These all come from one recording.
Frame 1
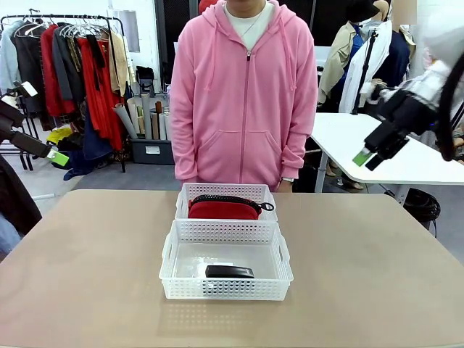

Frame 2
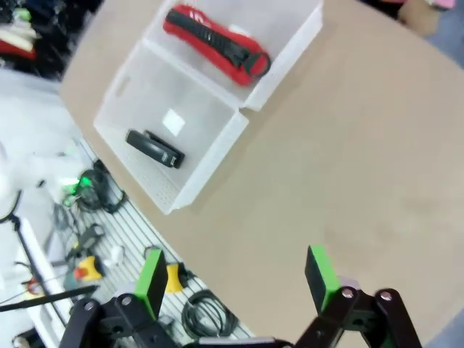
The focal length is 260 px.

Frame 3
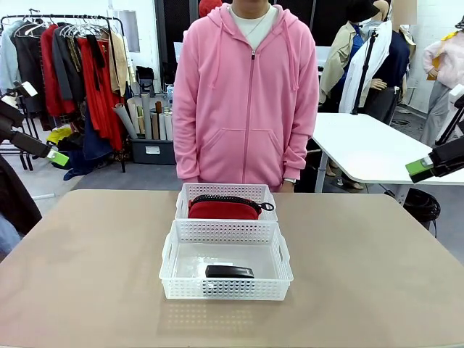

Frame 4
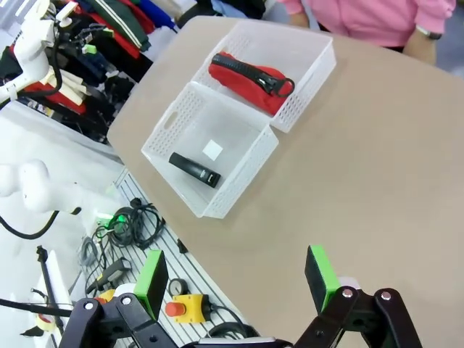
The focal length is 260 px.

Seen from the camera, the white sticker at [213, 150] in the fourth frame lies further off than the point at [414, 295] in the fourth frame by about 31 cm.
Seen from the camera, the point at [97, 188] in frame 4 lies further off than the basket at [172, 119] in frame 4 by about 135 cm.
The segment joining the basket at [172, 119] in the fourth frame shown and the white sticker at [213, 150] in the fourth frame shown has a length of 15 cm.
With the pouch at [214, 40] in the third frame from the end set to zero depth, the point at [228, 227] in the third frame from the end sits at 10 cm.
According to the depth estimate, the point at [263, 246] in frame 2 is 43 cm from the camera.
